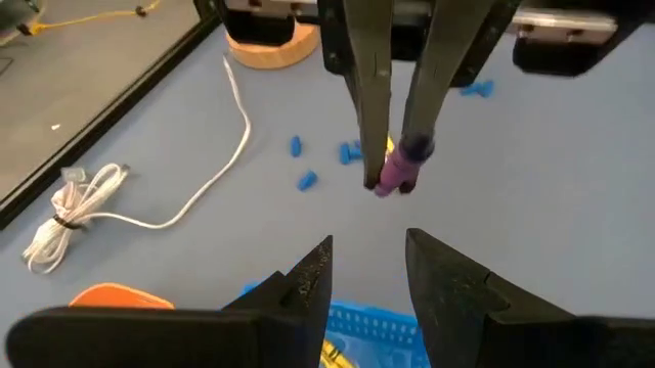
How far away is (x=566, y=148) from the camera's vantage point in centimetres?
36.3

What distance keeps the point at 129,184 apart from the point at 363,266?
297mm

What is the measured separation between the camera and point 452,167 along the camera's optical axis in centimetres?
36.5

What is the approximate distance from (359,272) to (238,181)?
0.572ft

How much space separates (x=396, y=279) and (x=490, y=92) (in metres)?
0.275

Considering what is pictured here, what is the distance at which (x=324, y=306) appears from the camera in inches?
3.16

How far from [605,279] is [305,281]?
33.5 centimetres

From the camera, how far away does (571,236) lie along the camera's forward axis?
12.22 inches

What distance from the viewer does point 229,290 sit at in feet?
1.032

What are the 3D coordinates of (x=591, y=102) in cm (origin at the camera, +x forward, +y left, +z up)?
(39.6, -31.5, 10.2)

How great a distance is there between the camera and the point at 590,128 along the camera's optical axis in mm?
376

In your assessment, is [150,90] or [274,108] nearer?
[274,108]

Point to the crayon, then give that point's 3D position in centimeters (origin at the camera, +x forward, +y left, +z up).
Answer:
(394, 171), at (11.2, -2.2, 0.5)

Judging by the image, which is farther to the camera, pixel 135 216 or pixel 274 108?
pixel 274 108

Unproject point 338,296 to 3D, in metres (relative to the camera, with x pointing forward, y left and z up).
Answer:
(0.302, -0.007, -0.100)

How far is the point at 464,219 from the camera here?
0.331m

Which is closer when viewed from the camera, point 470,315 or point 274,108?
point 470,315

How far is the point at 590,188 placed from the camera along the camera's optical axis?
0.335 m
